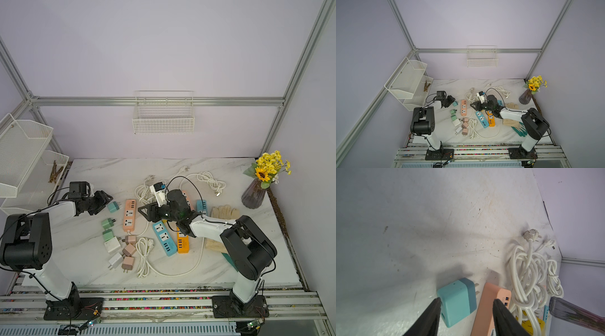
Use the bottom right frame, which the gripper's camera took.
### Where is the teal plug at [457, 299] left-right relative to the gripper fingers, and how far? [centimeters] Leave out the unit. Use signs: + is right.
-1.4

### Ignoring left-right and up-down, how far ahead of the fingers along the gripper's pointing direction is the teal plug at [457, 299]? [centimeters] Leave out the unit.
1.5

